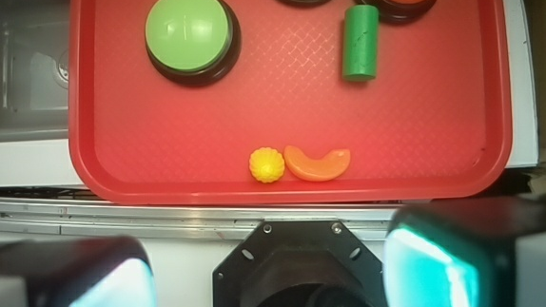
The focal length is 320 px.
The real-world width of the yellow corn cob is close to 3 centimetres.
